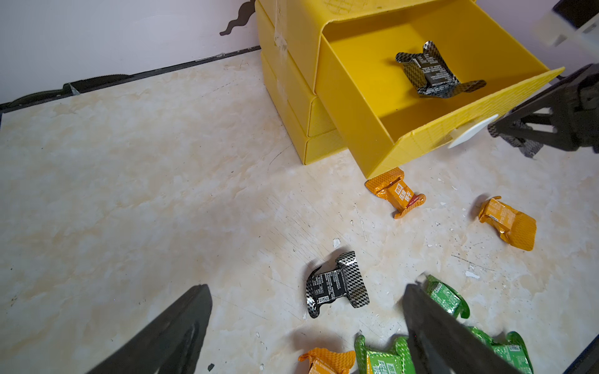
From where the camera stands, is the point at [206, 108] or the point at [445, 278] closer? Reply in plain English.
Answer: The closer one is the point at [445, 278].
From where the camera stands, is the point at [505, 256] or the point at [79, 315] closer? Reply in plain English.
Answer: The closer one is the point at [79, 315].
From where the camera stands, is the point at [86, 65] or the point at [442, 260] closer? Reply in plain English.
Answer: The closer one is the point at [442, 260].
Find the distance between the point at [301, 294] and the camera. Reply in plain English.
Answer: 285 millimeters, roughly.
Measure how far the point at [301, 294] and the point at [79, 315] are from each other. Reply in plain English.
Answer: Just about 274 millimeters.
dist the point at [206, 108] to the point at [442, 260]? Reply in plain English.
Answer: About 475 millimeters.
